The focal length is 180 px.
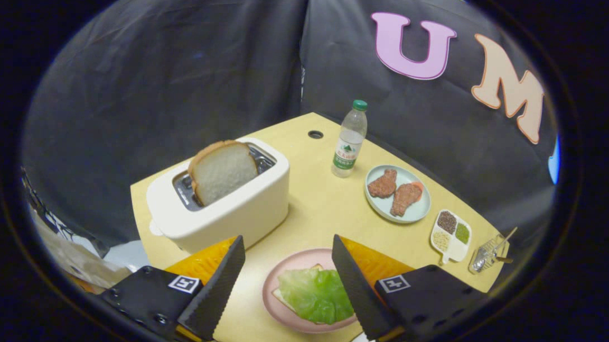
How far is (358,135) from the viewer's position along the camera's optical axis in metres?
0.38

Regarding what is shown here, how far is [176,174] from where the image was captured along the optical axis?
207mm

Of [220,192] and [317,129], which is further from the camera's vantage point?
[317,129]

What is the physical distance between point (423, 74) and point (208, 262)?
666 mm

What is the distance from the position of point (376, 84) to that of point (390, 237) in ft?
1.81

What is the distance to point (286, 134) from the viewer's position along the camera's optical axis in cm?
61.4

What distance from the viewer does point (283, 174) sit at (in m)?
0.25

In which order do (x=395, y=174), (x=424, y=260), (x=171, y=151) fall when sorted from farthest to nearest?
(x=171, y=151) > (x=395, y=174) > (x=424, y=260)

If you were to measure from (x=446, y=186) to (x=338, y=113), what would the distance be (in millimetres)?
562

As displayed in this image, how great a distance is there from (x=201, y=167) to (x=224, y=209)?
6.1 centimetres

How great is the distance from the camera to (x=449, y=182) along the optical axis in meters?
0.52

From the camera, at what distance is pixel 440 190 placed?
480 millimetres

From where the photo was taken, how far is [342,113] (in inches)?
28.36

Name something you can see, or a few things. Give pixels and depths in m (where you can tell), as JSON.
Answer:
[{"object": "water bottle", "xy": [350, 139]}, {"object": "pink plate", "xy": [272, 282], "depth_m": 0.244}, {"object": "white toaster", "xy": [224, 202], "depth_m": 0.192}, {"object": "green lettuce leaf", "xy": [316, 293], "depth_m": 0.231}, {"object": "little wire basket", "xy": [487, 254]}, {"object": "yellow table", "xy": [313, 210], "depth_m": 0.395}]

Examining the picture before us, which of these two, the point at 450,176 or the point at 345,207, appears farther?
the point at 450,176

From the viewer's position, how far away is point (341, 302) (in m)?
0.22

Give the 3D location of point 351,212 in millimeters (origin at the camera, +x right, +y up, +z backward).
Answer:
(109, -110, -403)

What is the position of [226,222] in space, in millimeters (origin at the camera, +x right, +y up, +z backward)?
(-94, -72, -201)
